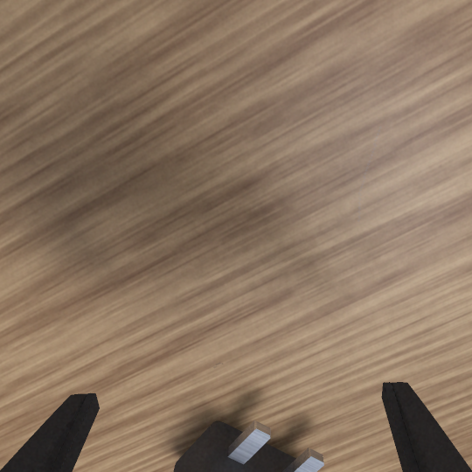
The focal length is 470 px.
To line the gripper up with the spot at (178, 68) in its own frame, it must move 6.9 cm up.
The distance from the fingertips to the spot at (17, 351) is 8.4 cm.
The spot at (178, 68) lies to the gripper's left.
To center the spot at (85, 264) on the tool axis, the gripper moves 4.6 cm to the left and 1.6 cm up.
